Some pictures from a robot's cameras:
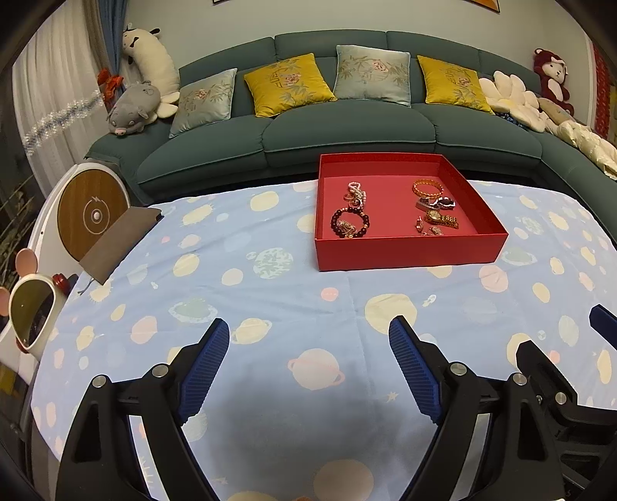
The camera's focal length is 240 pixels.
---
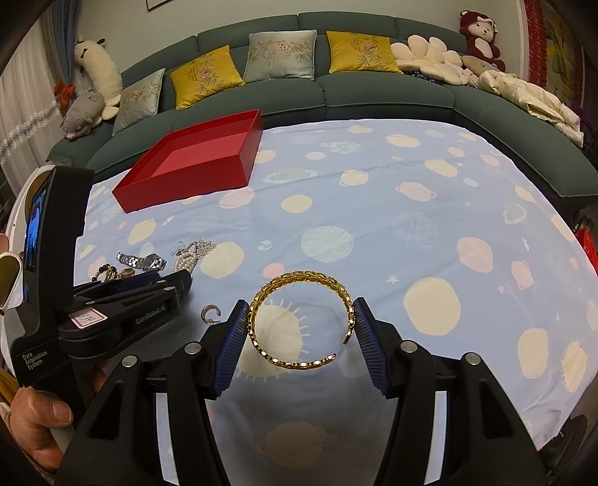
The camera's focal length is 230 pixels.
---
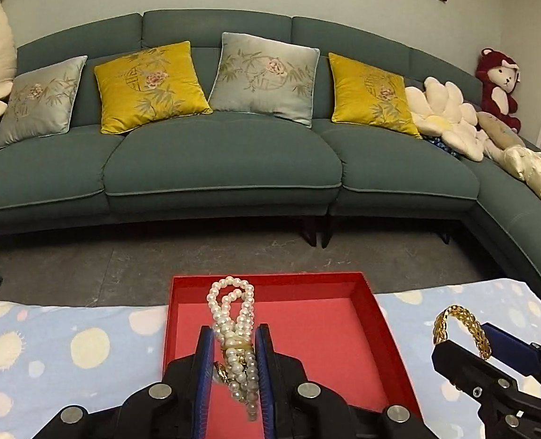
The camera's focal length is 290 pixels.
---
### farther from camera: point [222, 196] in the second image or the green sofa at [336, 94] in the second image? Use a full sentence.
As for point [222, 196] in the second image and the green sofa at [336, 94] in the second image, the farther away is the green sofa at [336, 94] in the second image.

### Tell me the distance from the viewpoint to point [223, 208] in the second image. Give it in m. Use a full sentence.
Point [223, 208] in the second image sits 0.276 m from the camera.

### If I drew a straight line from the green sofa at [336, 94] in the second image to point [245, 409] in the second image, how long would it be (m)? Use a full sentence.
The green sofa at [336, 94] in the second image and point [245, 409] in the second image sit about 1.044 m from each other.

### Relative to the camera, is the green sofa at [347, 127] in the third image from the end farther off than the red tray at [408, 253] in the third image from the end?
Yes

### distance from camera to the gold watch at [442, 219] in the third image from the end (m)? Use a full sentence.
Looking through the camera, the gold watch at [442, 219] in the third image from the end is about 0.306 m away.

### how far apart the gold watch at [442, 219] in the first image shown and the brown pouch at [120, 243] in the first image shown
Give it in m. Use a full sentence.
From the gold watch at [442, 219] in the first image shown to the brown pouch at [120, 243] in the first image shown it is 0.583 m.

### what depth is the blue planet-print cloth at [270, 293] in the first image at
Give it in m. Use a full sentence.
The estimated depth of the blue planet-print cloth at [270, 293] in the first image from the camera is 0.267 m.

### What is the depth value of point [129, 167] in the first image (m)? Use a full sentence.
In camera coordinates, point [129, 167] in the first image has a depth of 0.906 m.

